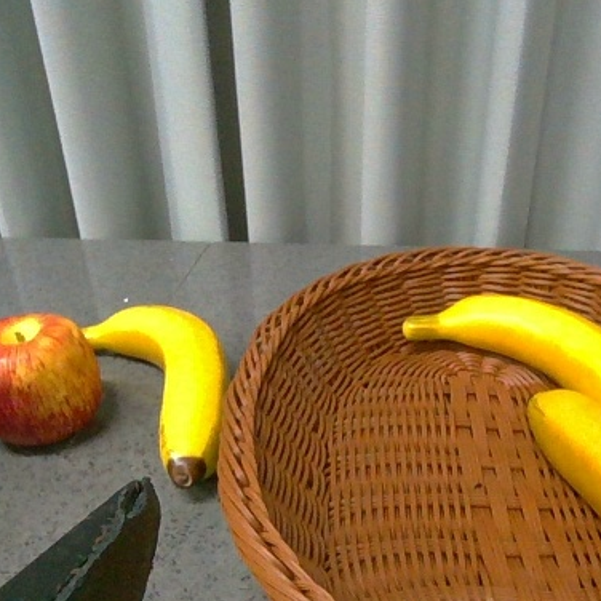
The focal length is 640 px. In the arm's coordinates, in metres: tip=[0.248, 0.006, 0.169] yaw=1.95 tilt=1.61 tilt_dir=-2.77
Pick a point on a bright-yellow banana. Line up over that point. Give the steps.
Bright-yellow banana: at (544, 334)
Going straight down, the gripper lands: below the picture
Offset right in the picture ≈ 0.111 m
Offset up in the picture ≈ 0.268 m
Picture right, in the arm's axes = (cos(yaw), sin(yaw)) = (cos(1.95), sin(1.95)) = (-0.370, 0.929)
Picture up, in the arm's axes = (-sin(yaw), cos(yaw)) = (-0.929, -0.370)
Move = offset right × picture right + offset up × picture up = 0.111 × (-0.370, 0.929) + 0.268 × (-0.929, -0.370) = (-0.290, 0.004) m
Goal = tip + move = (0.248, 0.006) + (-0.290, 0.004) = (-0.042, 0.010) m
Length of the move = √((-0.290)² + 0.004²) = 0.290 m
Lined up already (within 0.02 m)? 0.290 ≥ 0.02, so no
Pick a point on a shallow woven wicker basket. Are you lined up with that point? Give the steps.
Shallow woven wicker basket: at (401, 518)
Going straight down, the gripper lands: below the picture
Offset right in the picture ≈ 0.016 m
Offset up in the picture ≈ 0.149 m
Picture right, in the arm's axes = (cos(yaw), sin(yaw)) = (cos(1.95), sin(1.95)) = (-0.370, 0.929)
Picture up, in the arm's axes = (-sin(yaw), cos(yaw)) = (-0.929, -0.370)
Move = offset right × picture right + offset up × picture up = 0.016 × (-0.370, 0.929) + 0.149 × (-0.929, -0.370) = (-0.144, -0.040) m
Goal = tip + move = (0.248, 0.006) + (-0.144, -0.040) = (0.104, -0.034) m
Length of the move = √((-0.144)² + (-0.040)²) = 0.149 m
Lined up (within 0.02 m)? 0.149 ≥ 0.02, so no
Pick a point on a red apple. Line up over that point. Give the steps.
Red apple: at (29, 378)
Going straight down, the gripper lands: below the picture
Offset right in the picture ≈ -0.173 m
Offset up in the picture ≈ 0.206 m
Picture right, in the arm's axes = (cos(yaw), sin(yaw)) = (cos(1.95), sin(1.95)) = (-0.370, 0.929)
Picture up, in the arm's axes = (-sin(yaw), cos(yaw)) = (-0.929, -0.370)
Move = offset right × picture right + offset up × picture up = -0.173 × (-0.370, 0.929) + 0.206 × (-0.929, -0.370) = (-0.127, -0.237) m
Goal = tip + move = (0.248, 0.006) + (-0.127, -0.237) = (0.121, -0.231) m
Length of the move = √((-0.127)² + (-0.237)²) = 0.269 m
Lined up already (within 0.02 m)? 0.269 ≥ 0.02, so no
